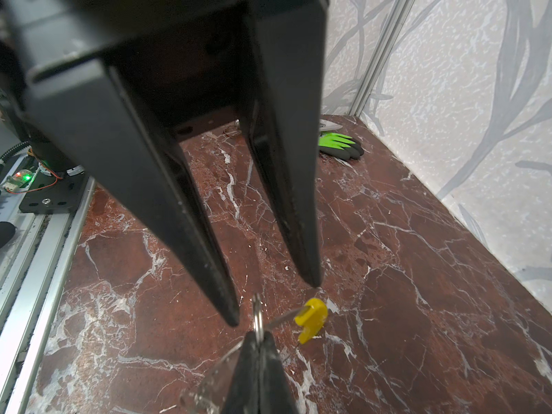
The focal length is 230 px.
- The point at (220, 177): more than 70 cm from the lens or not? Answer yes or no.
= no
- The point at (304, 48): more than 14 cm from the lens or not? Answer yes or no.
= no
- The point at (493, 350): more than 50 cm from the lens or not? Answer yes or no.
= no
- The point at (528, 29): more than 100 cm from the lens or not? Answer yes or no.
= no
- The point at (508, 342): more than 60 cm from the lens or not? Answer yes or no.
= no
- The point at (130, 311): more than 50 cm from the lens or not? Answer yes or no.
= no
